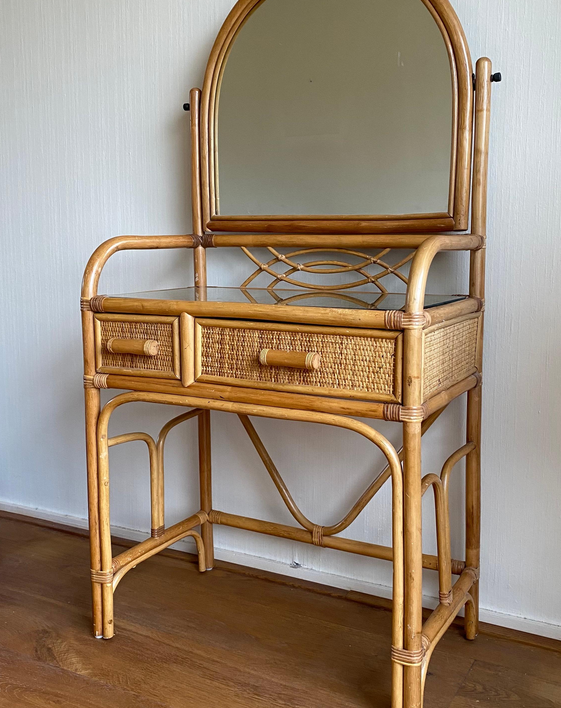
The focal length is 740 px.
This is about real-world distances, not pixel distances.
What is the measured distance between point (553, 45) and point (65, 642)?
165cm

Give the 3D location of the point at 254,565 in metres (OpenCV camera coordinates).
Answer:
(-0.07, 0.57, 2.03)

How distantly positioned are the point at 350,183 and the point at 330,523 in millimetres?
854

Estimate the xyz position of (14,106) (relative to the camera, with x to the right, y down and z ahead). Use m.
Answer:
(-0.82, -0.76, 2.26)

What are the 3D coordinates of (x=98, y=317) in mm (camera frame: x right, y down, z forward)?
(-384, -77, 1567)

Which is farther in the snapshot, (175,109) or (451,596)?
(175,109)

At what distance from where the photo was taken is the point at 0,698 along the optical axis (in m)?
1.46

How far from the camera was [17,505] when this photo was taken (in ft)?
8.15

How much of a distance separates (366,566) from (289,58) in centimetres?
125

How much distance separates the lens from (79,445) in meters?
2.31

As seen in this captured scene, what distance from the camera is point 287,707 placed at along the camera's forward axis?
1429 millimetres

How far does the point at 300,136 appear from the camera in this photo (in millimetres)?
1743

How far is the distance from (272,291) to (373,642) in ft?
2.68

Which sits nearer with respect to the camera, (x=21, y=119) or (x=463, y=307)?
(x=463, y=307)

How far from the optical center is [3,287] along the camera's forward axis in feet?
7.79

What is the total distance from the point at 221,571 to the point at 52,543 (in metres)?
0.55

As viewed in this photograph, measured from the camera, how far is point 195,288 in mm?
1823

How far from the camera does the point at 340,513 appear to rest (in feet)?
6.22

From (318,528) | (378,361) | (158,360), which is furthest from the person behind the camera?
(318,528)

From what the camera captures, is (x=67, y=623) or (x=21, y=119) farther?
(x=21, y=119)

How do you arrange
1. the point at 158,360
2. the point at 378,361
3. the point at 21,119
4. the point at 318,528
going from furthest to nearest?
1. the point at 21,119
2. the point at 318,528
3. the point at 158,360
4. the point at 378,361

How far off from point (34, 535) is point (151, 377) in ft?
3.43

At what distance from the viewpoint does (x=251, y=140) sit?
5.87ft
